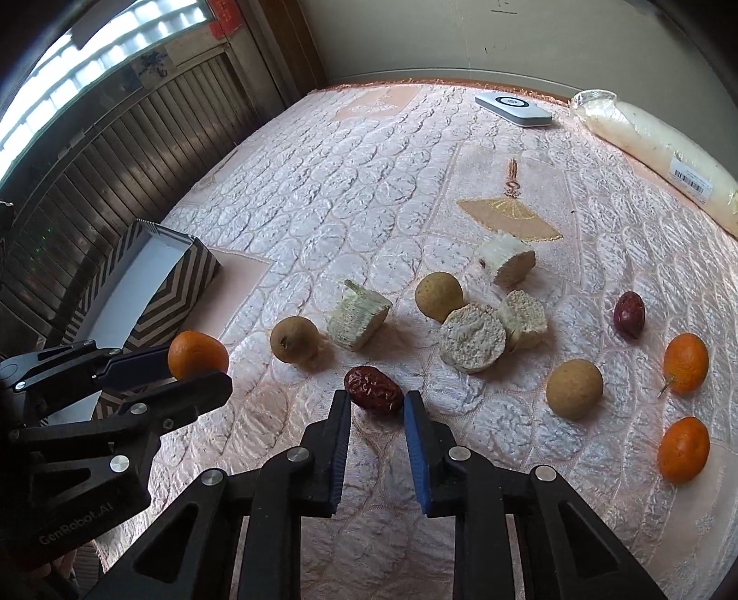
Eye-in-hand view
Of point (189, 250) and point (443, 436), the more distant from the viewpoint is point (189, 250).
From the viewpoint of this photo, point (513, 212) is 0.17 m away.
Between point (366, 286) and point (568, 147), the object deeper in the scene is point (568, 147).
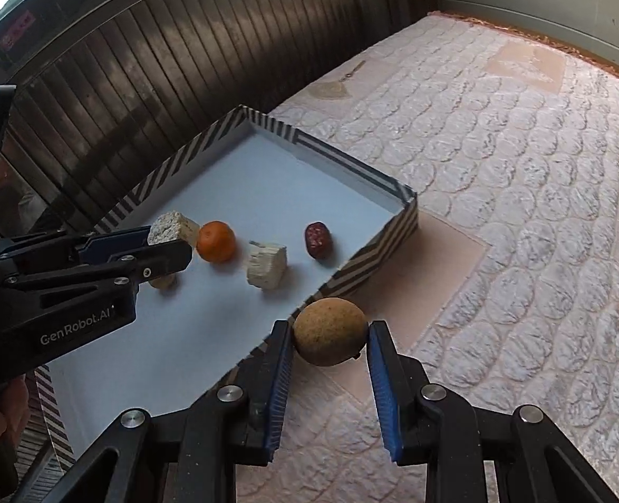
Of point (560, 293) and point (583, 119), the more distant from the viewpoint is point (583, 119).
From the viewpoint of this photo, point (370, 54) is 0.39 m away.
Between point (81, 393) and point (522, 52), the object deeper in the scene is point (522, 52).
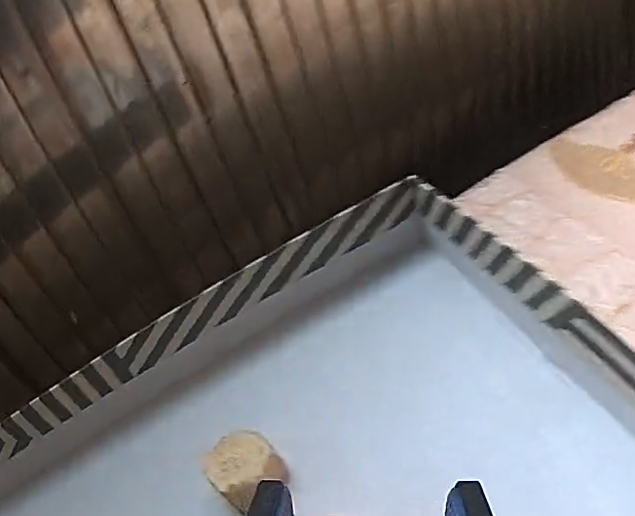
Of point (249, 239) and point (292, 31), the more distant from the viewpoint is point (249, 239).
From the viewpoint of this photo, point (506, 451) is 0.19 m away.
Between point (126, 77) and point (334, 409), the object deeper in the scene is point (126, 77).
